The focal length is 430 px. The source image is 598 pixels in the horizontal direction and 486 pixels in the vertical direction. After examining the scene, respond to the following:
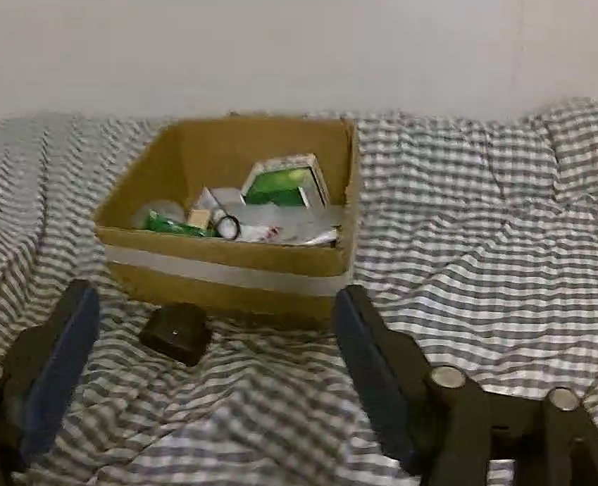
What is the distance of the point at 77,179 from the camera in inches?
27.66

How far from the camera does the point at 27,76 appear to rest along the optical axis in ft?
2.597

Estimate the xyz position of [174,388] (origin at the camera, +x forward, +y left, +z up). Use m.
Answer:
(0.413, 0.120, -0.152)

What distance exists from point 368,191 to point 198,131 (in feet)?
0.858

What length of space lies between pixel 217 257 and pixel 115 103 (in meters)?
0.558

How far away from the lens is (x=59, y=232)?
0.621 meters

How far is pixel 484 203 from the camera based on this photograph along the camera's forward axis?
0.577m

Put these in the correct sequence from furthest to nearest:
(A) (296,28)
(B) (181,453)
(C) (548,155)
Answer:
(A) (296,28)
(C) (548,155)
(B) (181,453)

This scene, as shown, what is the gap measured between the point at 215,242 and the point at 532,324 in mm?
342

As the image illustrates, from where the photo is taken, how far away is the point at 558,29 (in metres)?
0.553

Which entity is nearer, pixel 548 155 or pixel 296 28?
pixel 548 155

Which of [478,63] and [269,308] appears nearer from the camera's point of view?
[269,308]

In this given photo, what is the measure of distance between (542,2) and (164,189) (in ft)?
2.176

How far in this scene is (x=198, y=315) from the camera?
48.9 centimetres

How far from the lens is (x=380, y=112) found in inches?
26.63

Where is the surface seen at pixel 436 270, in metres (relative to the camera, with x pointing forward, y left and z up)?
(0.530, -0.174, -0.038)

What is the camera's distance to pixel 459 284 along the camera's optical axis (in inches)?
19.57

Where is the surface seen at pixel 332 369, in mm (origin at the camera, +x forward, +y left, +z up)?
(433, -37, -130)

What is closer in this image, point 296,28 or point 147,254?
point 147,254

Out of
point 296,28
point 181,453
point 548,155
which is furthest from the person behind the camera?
point 296,28

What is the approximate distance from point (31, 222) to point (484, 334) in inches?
26.21

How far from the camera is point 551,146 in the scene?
547 mm

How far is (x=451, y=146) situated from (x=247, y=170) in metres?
0.308
